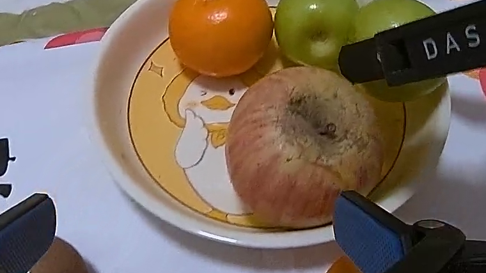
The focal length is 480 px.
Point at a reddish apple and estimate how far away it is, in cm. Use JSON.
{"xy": [305, 136], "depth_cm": 18.7}
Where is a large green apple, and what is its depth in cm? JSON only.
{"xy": [316, 12], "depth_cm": 26.1}
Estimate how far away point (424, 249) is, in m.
0.09
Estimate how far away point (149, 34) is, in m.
0.31
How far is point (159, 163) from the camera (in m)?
0.26
